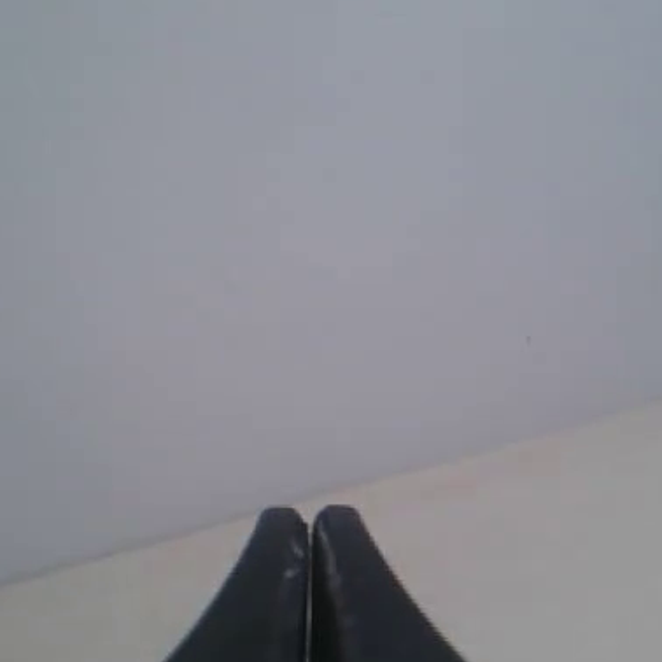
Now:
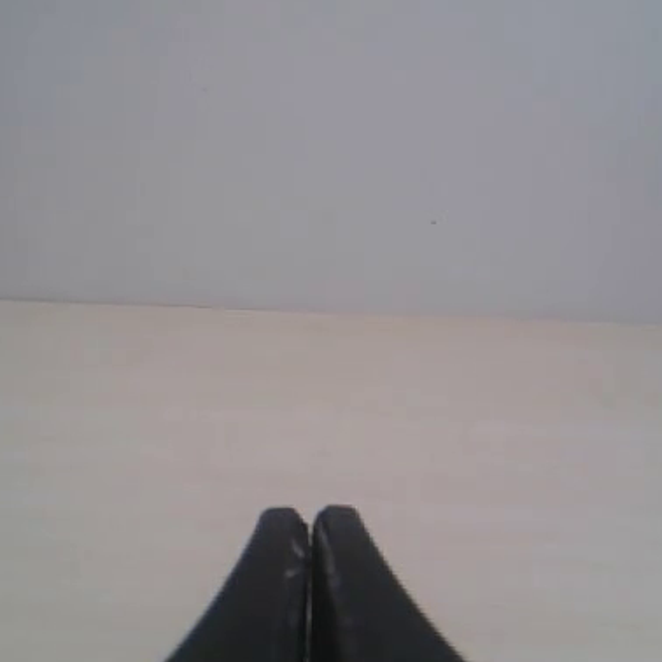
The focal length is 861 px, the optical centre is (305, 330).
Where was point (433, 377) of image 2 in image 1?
[602, 528]
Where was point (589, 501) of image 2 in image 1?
out of view
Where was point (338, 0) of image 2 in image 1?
[373, 182]
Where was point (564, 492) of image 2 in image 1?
out of view
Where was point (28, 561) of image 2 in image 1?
out of view
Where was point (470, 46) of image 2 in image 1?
[523, 176]
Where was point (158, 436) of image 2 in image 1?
out of view
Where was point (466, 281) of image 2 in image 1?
[597, 393]
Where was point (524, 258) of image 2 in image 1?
[652, 353]
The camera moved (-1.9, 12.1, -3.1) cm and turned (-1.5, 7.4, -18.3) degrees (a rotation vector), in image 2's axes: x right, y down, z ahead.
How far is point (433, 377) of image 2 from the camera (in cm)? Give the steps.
Match in image 1: (602, 528)
Lens distortion: small
Corrected for the turn = (602, 528) rotated by (1.5, -7.4, 18.3) degrees = (413, 562)
Disparity in y = 562 − 377 = 185 px
Pixels from centre = 562 − 330 = 232 px
Depth = (focal length × move down − pixels from centre × move ahead) ÷ disparity = (861 × 12.1 − 232 × (-3.1)) ÷ 185 = (10418.1 − (-719.2)) ÷ 185 = 11137.3 ÷ 185 = 60.2 cm
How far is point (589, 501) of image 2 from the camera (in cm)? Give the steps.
Match in image 1: out of view, so can't triangulate
Estimated depth ≈ 48.4 cm
